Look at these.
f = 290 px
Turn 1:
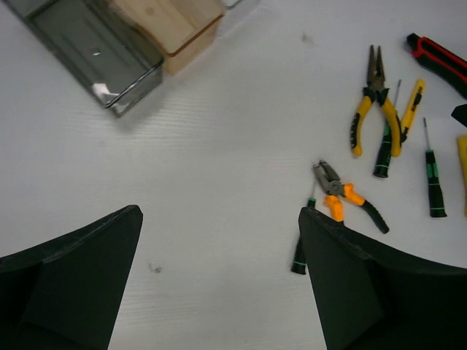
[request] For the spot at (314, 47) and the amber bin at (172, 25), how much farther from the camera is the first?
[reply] 0.085 m, approximately.
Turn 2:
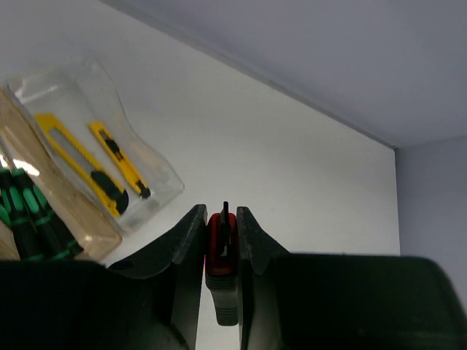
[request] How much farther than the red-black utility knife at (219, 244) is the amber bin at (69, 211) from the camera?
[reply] Approximately 0.167 m.
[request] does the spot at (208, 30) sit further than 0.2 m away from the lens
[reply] Yes.
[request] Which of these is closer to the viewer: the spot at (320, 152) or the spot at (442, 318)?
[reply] the spot at (442, 318)
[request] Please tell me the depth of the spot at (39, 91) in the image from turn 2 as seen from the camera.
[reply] Maybe 0.286 m.
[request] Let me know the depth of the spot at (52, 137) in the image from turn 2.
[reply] It's 0.284 m away.
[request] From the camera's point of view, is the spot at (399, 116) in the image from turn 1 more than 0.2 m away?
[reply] Yes.
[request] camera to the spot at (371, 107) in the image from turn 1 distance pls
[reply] 0.396 m.
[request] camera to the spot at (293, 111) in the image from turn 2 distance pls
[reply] Depth: 0.538 m.
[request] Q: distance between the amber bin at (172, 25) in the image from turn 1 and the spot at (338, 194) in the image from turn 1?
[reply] 0.283 m or so.
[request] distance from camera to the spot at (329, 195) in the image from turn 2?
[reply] I'd estimate 0.574 m.
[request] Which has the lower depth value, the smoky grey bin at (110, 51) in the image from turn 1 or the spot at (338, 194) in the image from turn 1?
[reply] The closer one is the smoky grey bin at (110, 51) in the image from turn 1.
